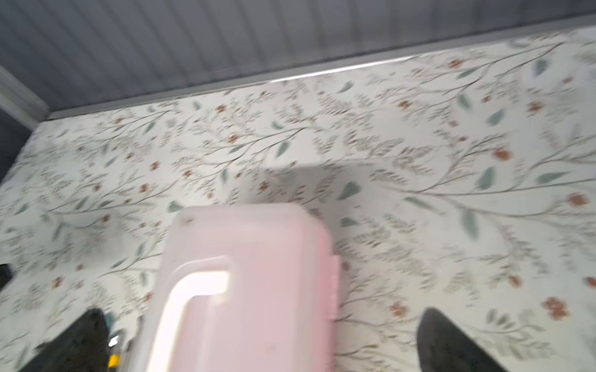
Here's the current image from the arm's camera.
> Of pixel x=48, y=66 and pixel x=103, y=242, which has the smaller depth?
I'd say pixel x=103, y=242.
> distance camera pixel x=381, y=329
I'd estimate 35.6 centimeters.
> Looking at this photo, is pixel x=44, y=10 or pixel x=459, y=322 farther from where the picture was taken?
Pixel x=44, y=10.
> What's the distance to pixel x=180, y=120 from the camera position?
Depth: 58.1 centimeters.
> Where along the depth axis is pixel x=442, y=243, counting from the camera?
37.7 centimeters.
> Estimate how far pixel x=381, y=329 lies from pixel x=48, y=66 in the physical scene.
Somewhere around 76.0 centimeters.
